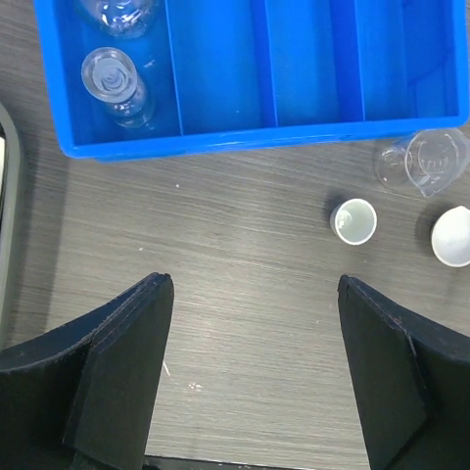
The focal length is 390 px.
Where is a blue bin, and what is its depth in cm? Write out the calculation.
Position in the image: (244, 137)
Opposite edges: (45, 80), (469, 80)
Apparent span = 469 − 45 = 424 px
Real span ≈ 35.1 cm
Depth = focal length × real span / apparent span = 390 × 35.1 / 424 = 32.3 cm
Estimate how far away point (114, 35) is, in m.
0.351
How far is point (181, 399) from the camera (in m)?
0.407
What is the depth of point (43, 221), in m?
0.366
